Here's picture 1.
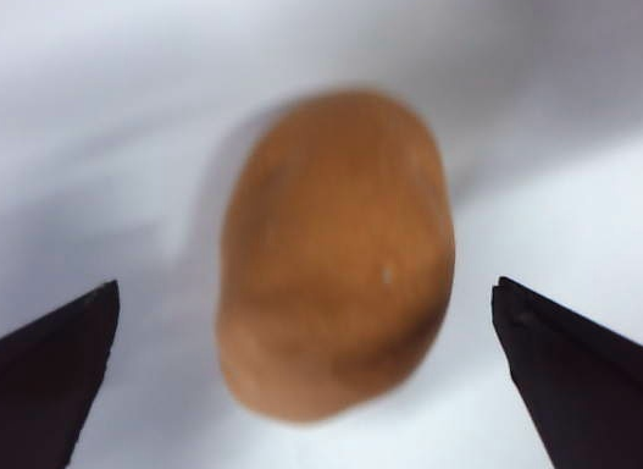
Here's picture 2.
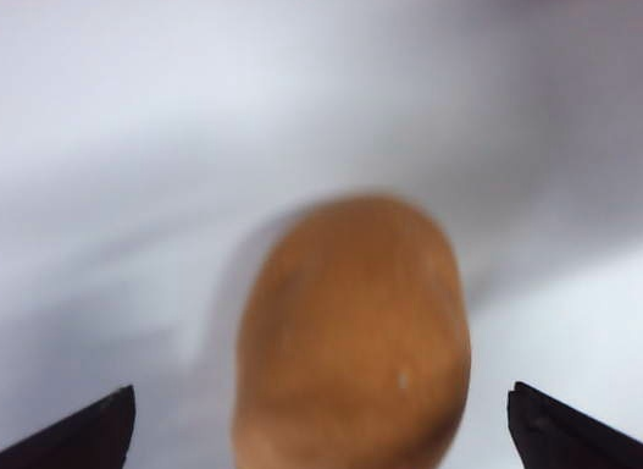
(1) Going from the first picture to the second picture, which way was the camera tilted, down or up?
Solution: up
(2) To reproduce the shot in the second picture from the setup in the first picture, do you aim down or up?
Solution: up
